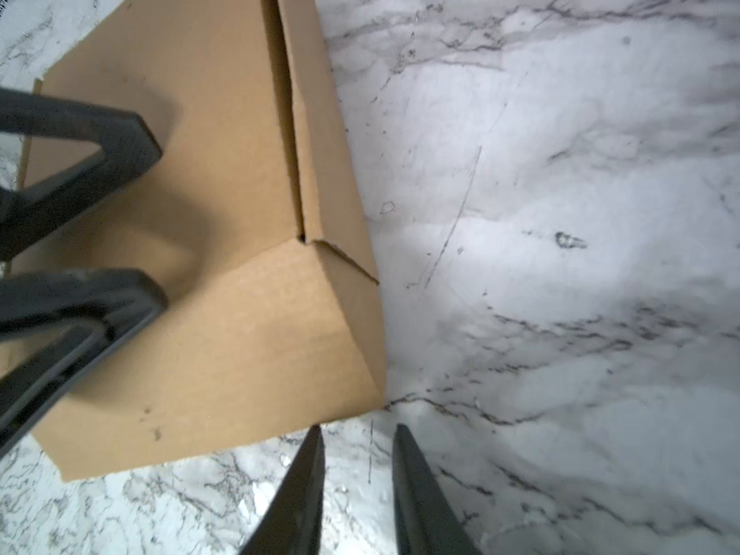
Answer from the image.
Input: Pixel column 549, row 362 — depth (inches)? Round it. Answer in JSON.
Output: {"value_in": 4}
Input: From where this photo was taken, how far away is the box near column 241, row 312 (inches)? Round it. Answer in JSON.
Output: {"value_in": 3}
Input: Range to pixel column 500, row 405 (inches)? Round it. Answer in JSON.
Output: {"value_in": 4}
Input: Could you work out the distance between the box near column 241, row 312 and pixel column 549, row 362 (inches)? Round it. Answer in JSON.
Output: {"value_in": 4}
Input: Which is farther from the spot the photo was taken from, pixel column 432, row 311 or pixel column 283, row 249? Answer in JSON.
Output: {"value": "pixel column 432, row 311"}
Input: Ranking pixel column 94, row 510 and pixel column 292, row 311 by distance from the camera, which comes out farther? Answer in JSON.
Output: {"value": "pixel column 94, row 510"}
